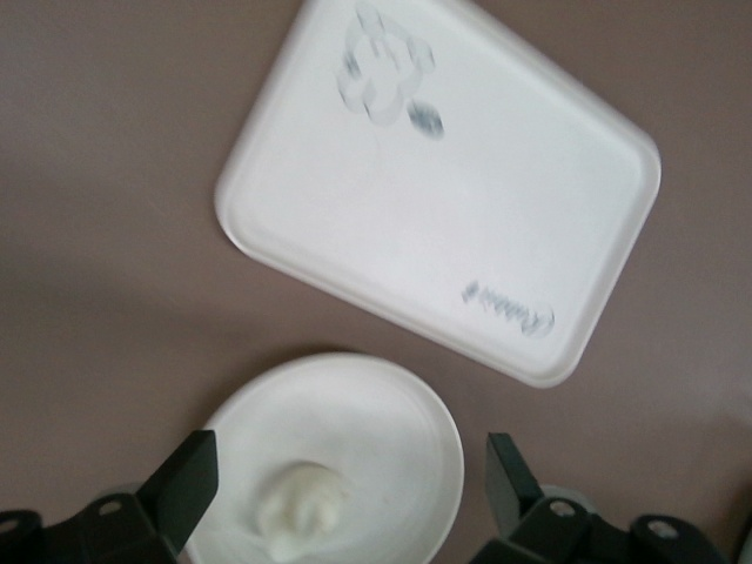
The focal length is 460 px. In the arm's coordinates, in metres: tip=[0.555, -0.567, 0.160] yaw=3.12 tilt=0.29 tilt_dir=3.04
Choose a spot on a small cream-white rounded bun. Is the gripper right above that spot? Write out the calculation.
Small cream-white rounded bun: at (299, 514)
Where the gripper would land: (302, 358)
Offset right in the picture ~ -0.007 m
Offset up in the picture ~ -0.112 m
Picture right, in the arm's axes = (cos(yaw), sin(yaw)) = (cos(3.12), sin(3.12)) = (-1.000, 0.022)
Picture up, in the arm's axes = (-sin(yaw), cos(yaw)) = (-0.022, -1.000)
Move = offset right * picture right + offset up * picture up = -0.007 * (-1.000, 0.022) + (-0.112) * (-0.022, -1.000) = (0.009, 0.112) m
New position = tip + move = (0.555, -0.567) + (0.009, 0.112) = (0.564, -0.455) m
Distance to move = sqrt(0.009**2 + 0.112**2) = 0.112 m
Lined up (within 0.02 m)? 0.112 >= 0.02, so no
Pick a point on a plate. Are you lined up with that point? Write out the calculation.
Plate: at (358, 416)
Where the gripper would land: (302, 358)
Offset right in the picture ~ 0.040 m
Offset up in the picture ~ -0.050 m
Picture right, in the arm's axes = (cos(yaw), sin(yaw)) = (cos(3.12), sin(3.12)) = (-1.000, 0.022)
Picture up, in the arm's axes = (-sin(yaw), cos(yaw)) = (-0.022, -1.000)
Move = offset right * picture right + offset up * picture up = 0.040 * (-1.000, 0.022) + (-0.050) * (-0.022, -1.000) = (-0.039, 0.051) m
New position = tip + move = (0.555, -0.567) + (-0.039, 0.051) = (0.516, -0.516) m
Distance to move = sqrt((-0.039)**2 + 0.051**2) = 0.064 m
Lined up (within 0.02 m)? 0.064 >= 0.02, so no
